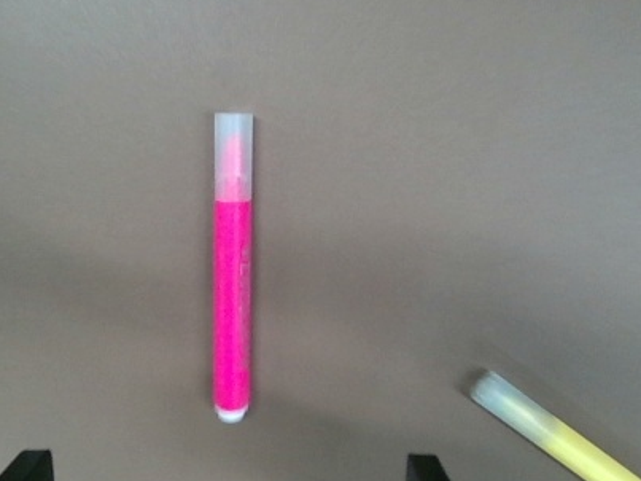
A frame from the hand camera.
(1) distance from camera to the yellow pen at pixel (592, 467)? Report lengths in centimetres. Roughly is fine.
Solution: About 28 cm.
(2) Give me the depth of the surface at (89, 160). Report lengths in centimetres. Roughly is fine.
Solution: The surface at (89, 160) sits about 25 cm away.
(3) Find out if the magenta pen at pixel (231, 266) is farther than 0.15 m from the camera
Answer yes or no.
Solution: yes
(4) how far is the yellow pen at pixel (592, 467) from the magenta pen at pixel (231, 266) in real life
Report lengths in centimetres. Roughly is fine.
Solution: Close to 18 cm.
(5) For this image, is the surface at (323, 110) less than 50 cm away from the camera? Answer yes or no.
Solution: yes
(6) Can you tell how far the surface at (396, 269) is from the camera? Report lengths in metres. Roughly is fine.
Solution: Approximately 0.27 m.
